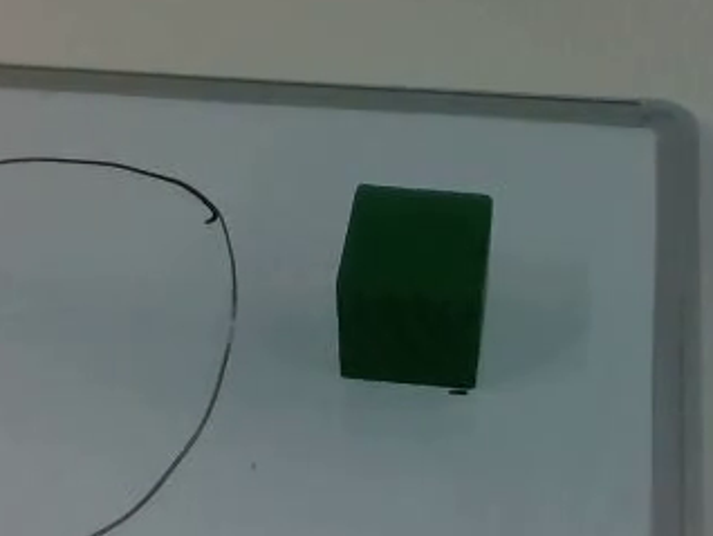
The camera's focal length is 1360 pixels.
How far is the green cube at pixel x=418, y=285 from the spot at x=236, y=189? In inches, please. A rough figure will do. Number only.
5
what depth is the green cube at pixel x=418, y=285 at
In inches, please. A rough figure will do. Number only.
18
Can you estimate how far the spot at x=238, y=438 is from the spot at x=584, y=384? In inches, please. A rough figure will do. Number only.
5
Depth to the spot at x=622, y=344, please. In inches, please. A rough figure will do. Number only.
19
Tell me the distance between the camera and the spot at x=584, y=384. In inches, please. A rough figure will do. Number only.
19
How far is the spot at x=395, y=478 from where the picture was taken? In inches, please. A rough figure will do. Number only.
18
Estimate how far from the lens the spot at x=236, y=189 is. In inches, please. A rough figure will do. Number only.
22
